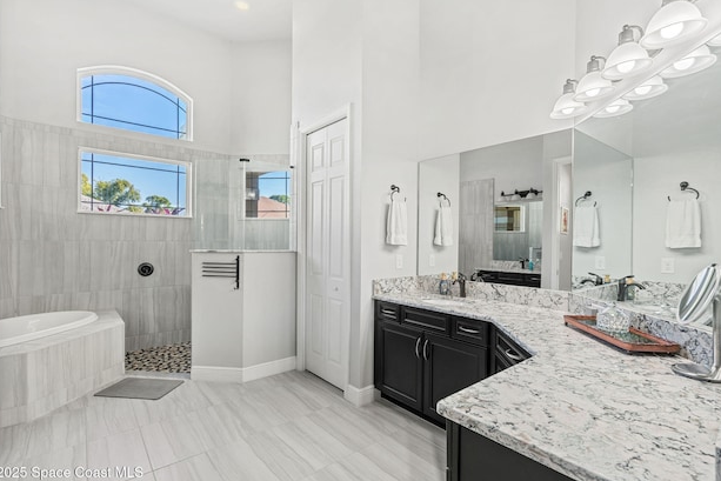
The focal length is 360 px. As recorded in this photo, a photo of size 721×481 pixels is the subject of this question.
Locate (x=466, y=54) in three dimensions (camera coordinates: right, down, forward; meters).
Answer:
(0.92, -1.61, 3.11)

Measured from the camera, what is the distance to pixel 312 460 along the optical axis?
2.25m

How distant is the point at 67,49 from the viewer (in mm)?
4095

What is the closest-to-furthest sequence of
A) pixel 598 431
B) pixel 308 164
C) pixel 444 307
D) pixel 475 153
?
1. pixel 598 431
2. pixel 444 307
3. pixel 475 153
4. pixel 308 164

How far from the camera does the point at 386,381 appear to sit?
3.01m

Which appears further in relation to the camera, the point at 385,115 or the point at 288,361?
the point at 288,361

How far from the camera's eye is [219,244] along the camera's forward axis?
3.67 m

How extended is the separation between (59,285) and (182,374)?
6.05 ft

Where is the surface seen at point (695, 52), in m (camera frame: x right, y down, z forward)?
(1.41, -0.79, 1.51)

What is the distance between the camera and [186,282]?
4.97 m

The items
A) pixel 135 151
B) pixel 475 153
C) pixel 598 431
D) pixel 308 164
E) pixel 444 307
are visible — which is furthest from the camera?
pixel 135 151

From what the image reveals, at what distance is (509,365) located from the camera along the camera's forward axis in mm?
1956

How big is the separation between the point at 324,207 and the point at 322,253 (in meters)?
0.46

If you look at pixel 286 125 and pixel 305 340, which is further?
pixel 286 125

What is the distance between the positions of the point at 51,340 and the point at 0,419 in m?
0.62

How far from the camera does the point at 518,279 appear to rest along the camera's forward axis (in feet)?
9.10

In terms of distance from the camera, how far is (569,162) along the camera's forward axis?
244 cm

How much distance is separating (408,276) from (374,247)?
18.7 inches

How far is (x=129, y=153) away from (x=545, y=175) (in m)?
4.75

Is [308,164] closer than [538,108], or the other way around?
[538,108]

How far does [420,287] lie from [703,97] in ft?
7.55

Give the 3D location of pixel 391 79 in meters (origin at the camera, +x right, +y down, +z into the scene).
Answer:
(0.27, -1.44, 3.22)

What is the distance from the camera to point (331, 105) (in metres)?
3.40
